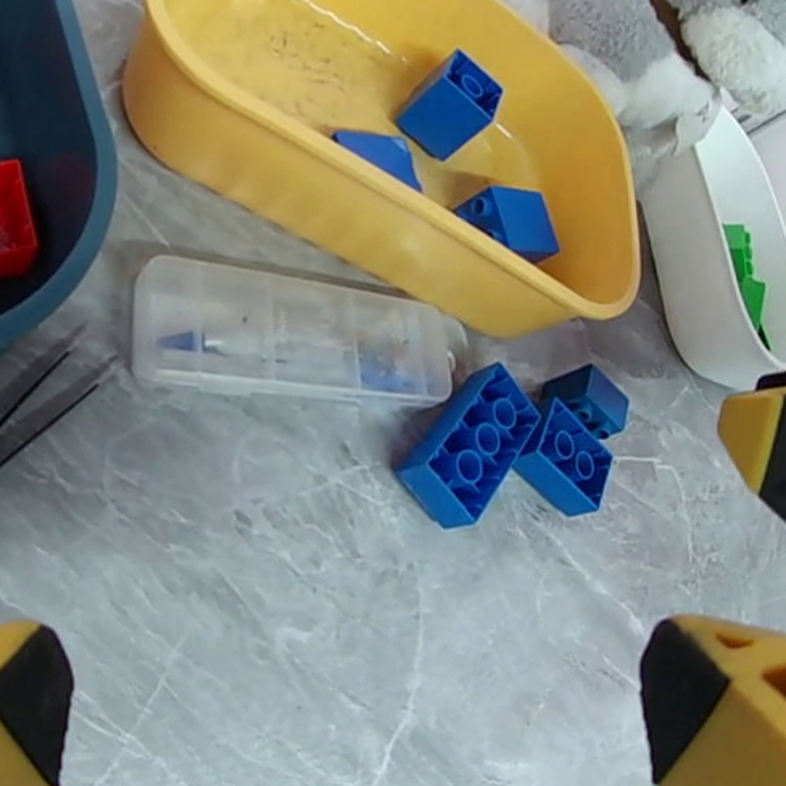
Query: For the plush toy to switch to the other side of the gripper, must it move right or left in the camera's view?
A: right
B: left
Result: B
Query: If the gripper must move toward the plush toy, should it shift right or left in the camera image?
A: left
B: right
Result: B
